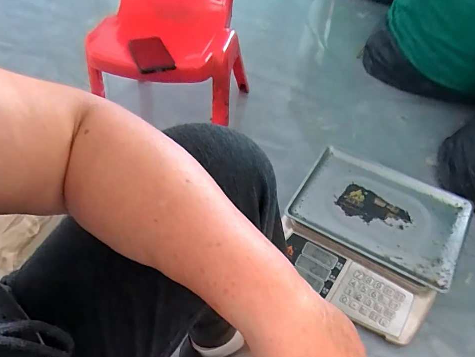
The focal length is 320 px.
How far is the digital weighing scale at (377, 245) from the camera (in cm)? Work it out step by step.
Opposite edges: (284, 210), (452, 280)
Actual size ≈ 40.2 cm
Size in pixels = sqrt((452 - 284)^2 + (280 - 210)^2) = 182 px
Distance from the camera = focal length * actual size / size in pixels = 320 * 40.2 / 182 = 70.7 cm
